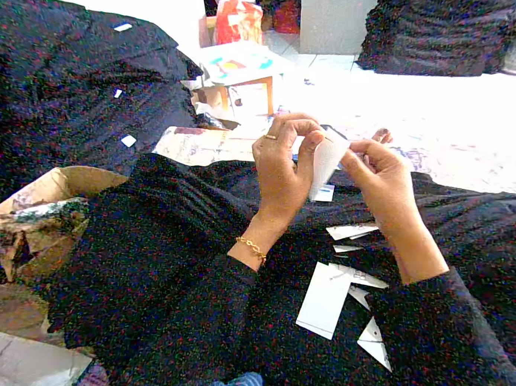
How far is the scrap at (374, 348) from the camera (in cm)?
31.6
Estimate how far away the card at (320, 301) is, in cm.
33.9
